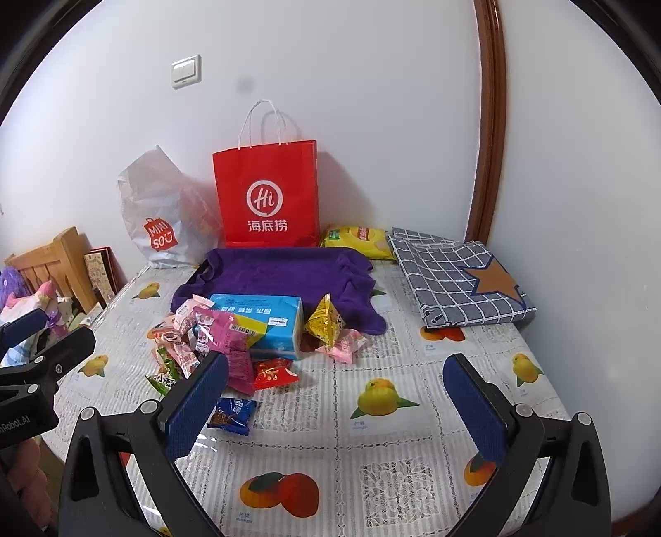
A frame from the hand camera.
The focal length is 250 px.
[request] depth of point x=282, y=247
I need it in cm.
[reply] It's roughly 57.5 cm from the lens.
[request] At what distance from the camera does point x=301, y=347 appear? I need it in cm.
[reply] That's 37.4 cm.
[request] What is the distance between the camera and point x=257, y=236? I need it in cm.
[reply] About 56.9 cm from the camera.
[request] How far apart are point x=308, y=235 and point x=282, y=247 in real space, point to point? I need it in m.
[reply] It's about 0.067 m.
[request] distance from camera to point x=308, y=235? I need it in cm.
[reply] It's roughly 56.3 cm from the lens.
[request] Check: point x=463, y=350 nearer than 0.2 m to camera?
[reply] no
